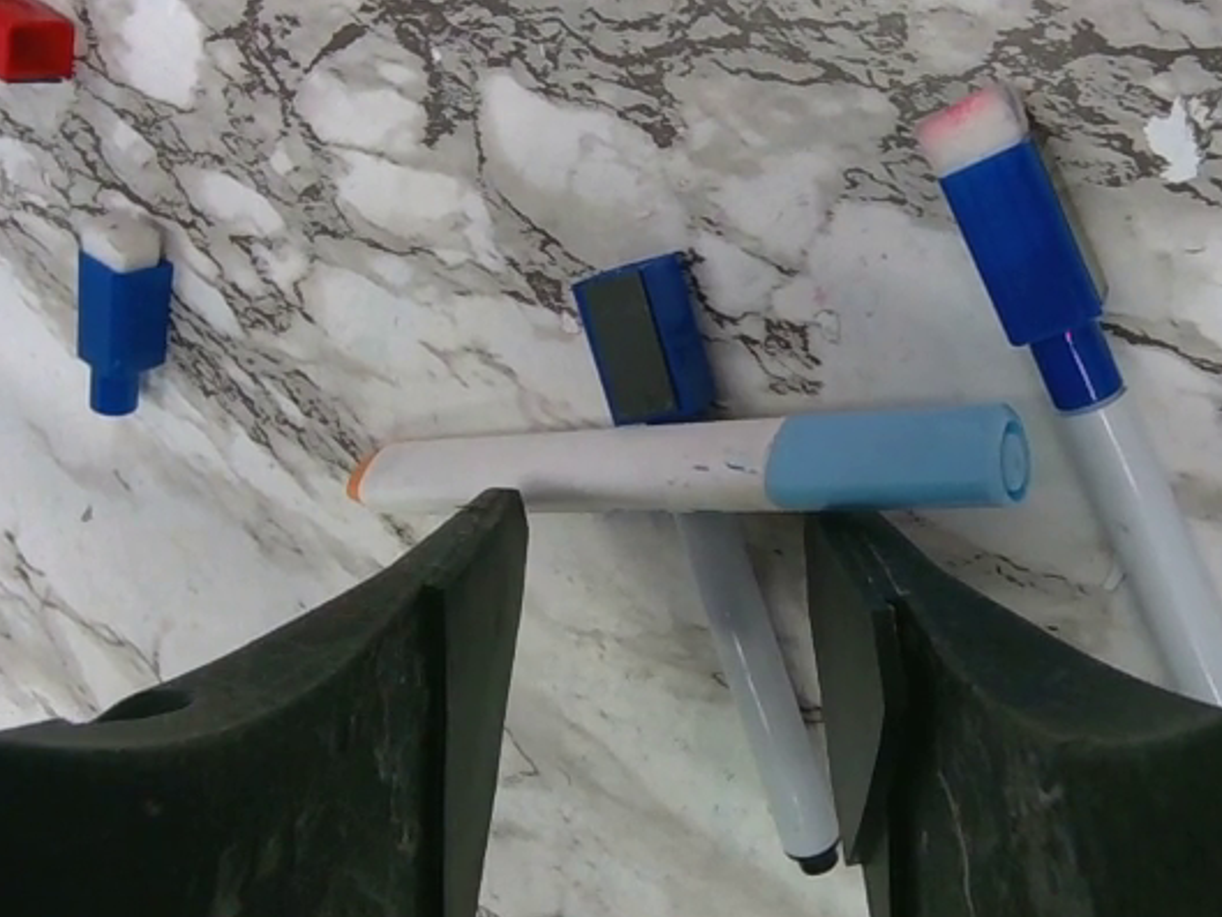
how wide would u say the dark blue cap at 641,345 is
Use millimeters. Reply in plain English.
The real-world width of the dark blue cap at 641,345 is close to 16 millimeters.
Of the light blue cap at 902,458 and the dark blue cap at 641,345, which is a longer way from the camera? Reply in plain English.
Between the light blue cap at 902,458 and the dark blue cap at 641,345, the more distant from the lens is the dark blue cap.
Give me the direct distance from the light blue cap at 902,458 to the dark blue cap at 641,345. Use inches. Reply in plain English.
The 3D distance between the light blue cap at 902,458 and the dark blue cap at 641,345 comes to 1.7 inches.
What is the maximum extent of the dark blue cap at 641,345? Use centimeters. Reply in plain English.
Judging from the image, the dark blue cap at 641,345 is about 2.3 centimeters long.
